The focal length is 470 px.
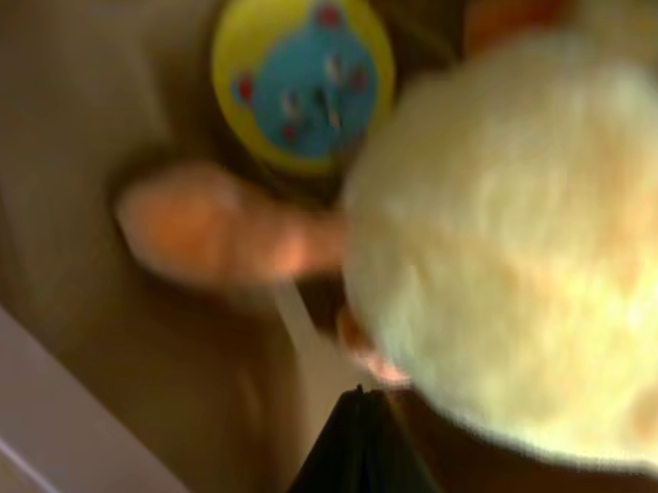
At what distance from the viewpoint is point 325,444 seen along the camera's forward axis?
0.069m

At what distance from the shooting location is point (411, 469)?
6.1 cm

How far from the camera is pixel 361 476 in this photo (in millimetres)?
64

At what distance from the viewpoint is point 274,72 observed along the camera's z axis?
0.133 m

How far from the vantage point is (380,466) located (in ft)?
0.206
